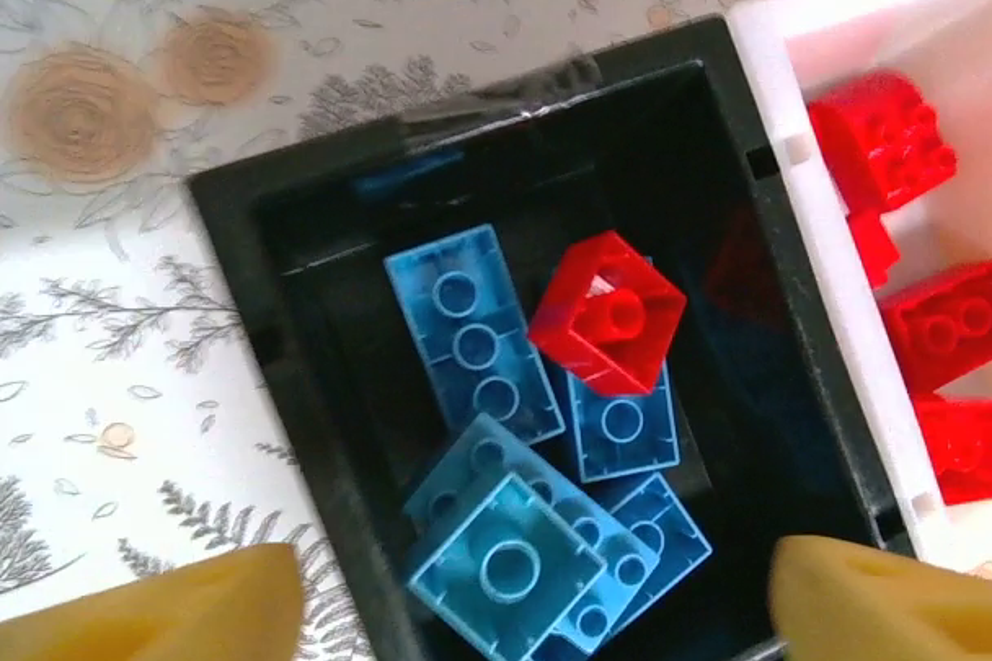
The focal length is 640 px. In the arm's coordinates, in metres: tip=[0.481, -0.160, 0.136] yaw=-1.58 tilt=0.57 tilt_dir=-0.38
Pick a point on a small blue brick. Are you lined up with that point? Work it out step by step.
Small blue brick: pixel (483, 449)
Spot straight below the gripper: (491, 509)
Error right in the image ≈ 0.001 m
Error up in the image ≈ 0.011 m
Image right, in the arm's axes = (cos(yaw), sin(yaw)) = (cos(-1.58), sin(-1.58)) = (-0.009, -1.000)
Image up, in the arm's axes = (-sin(yaw), cos(yaw)) = (1.000, -0.009)
Move = error right · image right + error up · image up = 0.001 · (-0.009, -1.000) + 0.011 · (1.000, -0.009) = (0.011, -0.001) m
Goal = tip + move = (0.481, -0.160) + (0.011, -0.001) = (0.492, -0.161) m
Length of the move = √(0.011² + (-0.001)²) = 0.011 m
Lined up (within 0.02 m)? 0.011 < 0.02, so yes
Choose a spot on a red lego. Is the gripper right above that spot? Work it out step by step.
Red lego: pixel (607, 317)
Spot straight below the gripper: (491, 509)
Error right in the image ≈ 0.034 m
Error up in the image ≈ 0.044 m
Image right, in the arm's axes = (cos(yaw), sin(yaw)) = (cos(-1.58), sin(-1.58)) = (-0.009, -1.000)
Image up, in the arm's axes = (-sin(yaw), cos(yaw)) = (1.000, -0.009)
Move = error right · image right + error up · image up = 0.034 · (-0.009, -1.000) + 0.044 · (1.000, -0.009) = (0.044, -0.034) m
Goal = tip + move = (0.481, -0.160) + (0.044, -0.034) = (0.525, -0.194) m
Length of the move = √(0.044² + (-0.034)²) = 0.056 m
Lined up (within 0.02 m)? 0.056 ≥ 0.02, so no
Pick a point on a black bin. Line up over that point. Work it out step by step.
Black bin: pixel (655, 154)
Spot straight below the gripper: (491, 509)
Error right in the image ≈ 0.048 m
Error up in the image ≈ 0.089 m
Image right, in the arm's axes = (cos(yaw), sin(yaw)) = (cos(-1.58), sin(-1.58)) = (-0.009, -1.000)
Image up, in the arm's axes = (-sin(yaw), cos(yaw)) = (1.000, -0.009)
Move = error right · image right + error up · image up = 0.048 · (-0.009, -1.000) + 0.089 · (1.000, -0.009) = (0.089, -0.049) m
Goal = tip + move = (0.481, -0.160) + (0.089, -0.049) = (0.570, -0.209) m
Length of the move = √(0.089² + (-0.049)²) = 0.102 m
Lined up to begin with (within 0.02 m)? 0.102 ≥ 0.02, so no
